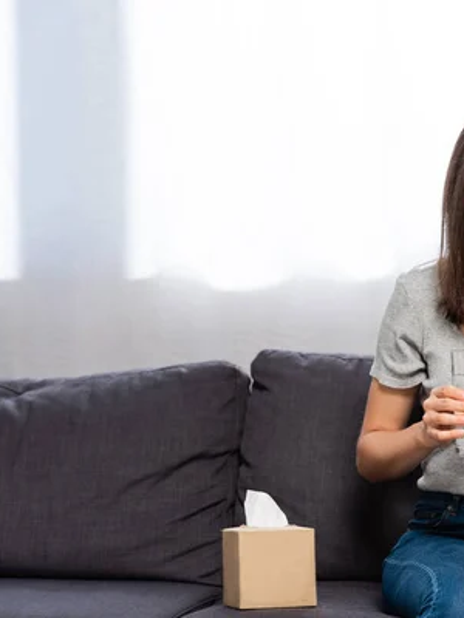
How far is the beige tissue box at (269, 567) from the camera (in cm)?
207.0
